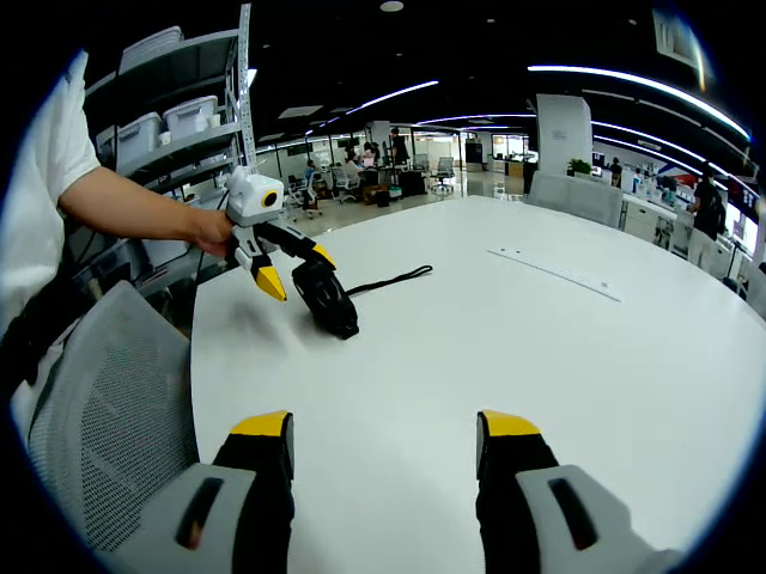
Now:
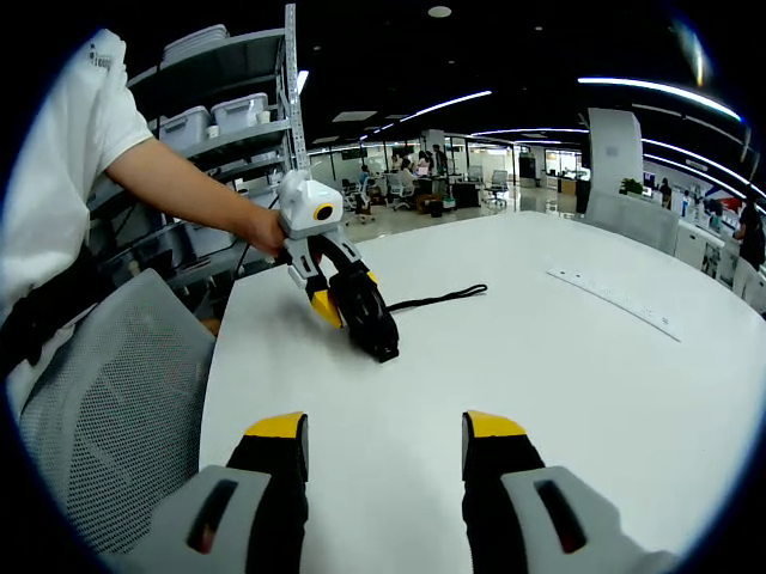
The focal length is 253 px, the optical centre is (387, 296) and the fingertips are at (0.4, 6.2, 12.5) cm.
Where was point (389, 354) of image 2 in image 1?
[350, 331]
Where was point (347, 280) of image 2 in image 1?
[308, 270]
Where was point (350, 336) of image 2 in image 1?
[313, 320]
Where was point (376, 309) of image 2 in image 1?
[336, 293]
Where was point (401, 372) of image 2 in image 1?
[363, 347]
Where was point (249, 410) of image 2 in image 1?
[233, 408]
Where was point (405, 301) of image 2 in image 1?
[359, 286]
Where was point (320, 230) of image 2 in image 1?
[266, 217]
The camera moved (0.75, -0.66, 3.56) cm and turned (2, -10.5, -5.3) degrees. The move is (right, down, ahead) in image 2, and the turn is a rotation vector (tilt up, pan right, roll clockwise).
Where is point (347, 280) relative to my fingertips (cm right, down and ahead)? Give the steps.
In image 1: (308, 270)
Lens distortion: too large to triangulate
Estimated depth ≈ 26.6 cm
Right of the camera = (x − centre x) × depth / focal length = (347 − 387) × 26.6 / 253 = -4.2 cm
Down from the camera = (y − centre y) × depth / focal length = (280 − 296) × 26.6 / 253 = -1.7 cm
Offset = (right, down, depth) − fingertips = (-4.2, -1.7, 26.6) − (0.4, 6.2, 12.5) = (-4.6, -7.9, 14.1) cm
Would closing now pinch that exact spot? no
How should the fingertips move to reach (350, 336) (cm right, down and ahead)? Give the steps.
In image 1: (313, 320)
Lens distortion: too large to triangulate
Estimated depth ≈ 31.9 cm
Right of the camera = (x − centre x) × depth / focal length = (350 − 387) × 31.9 / 253 = -4.7 cm
Down from the camera = (y − centre y) × depth / focal length = (336 − 296) × 31.9 / 253 = 5.0 cm
Offset = (right, down, depth) − fingertips = (-4.7, 5.0, 31.9) − (0.4, 6.2, 12.5) = (-5.1, -1.2, 19.4) cm
Would closing now pinch that exact spot? no
